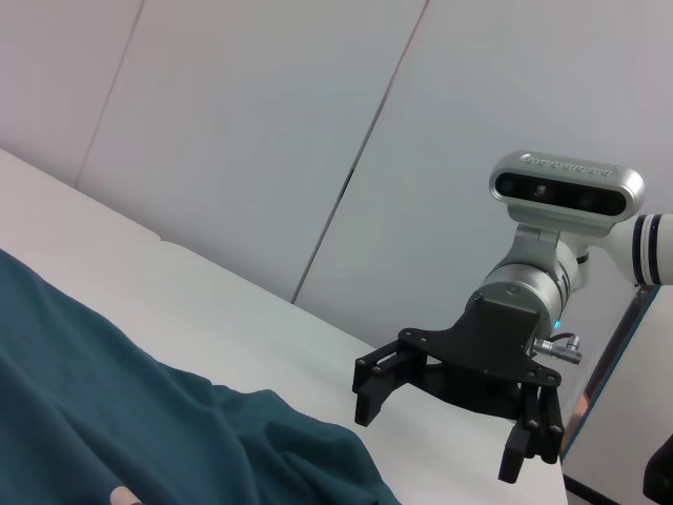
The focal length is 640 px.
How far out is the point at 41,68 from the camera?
97.9 centimetres

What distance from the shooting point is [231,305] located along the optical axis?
0.759 metres

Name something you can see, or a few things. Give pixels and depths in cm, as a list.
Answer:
- cloth [126,421]: 42.5 cm

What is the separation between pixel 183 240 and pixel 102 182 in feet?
0.522

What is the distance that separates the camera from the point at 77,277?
640 millimetres

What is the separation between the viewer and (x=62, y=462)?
341 millimetres

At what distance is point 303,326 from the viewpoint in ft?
2.633

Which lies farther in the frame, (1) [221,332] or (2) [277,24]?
(2) [277,24]

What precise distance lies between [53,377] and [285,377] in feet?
0.795

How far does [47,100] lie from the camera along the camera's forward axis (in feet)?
3.224

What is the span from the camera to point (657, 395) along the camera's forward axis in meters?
1.686

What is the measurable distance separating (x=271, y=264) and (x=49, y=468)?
0.583 meters

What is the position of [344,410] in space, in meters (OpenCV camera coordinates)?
(0.014, 0.147, 0.611)

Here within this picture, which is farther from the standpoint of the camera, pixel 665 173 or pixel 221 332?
pixel 665 173

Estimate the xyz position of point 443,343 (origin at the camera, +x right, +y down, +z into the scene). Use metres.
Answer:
(0.070, 0.054, 0.397)

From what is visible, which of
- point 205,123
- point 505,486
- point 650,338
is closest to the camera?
point 505,486

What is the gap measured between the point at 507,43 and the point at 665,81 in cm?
18.8

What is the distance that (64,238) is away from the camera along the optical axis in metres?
0.735
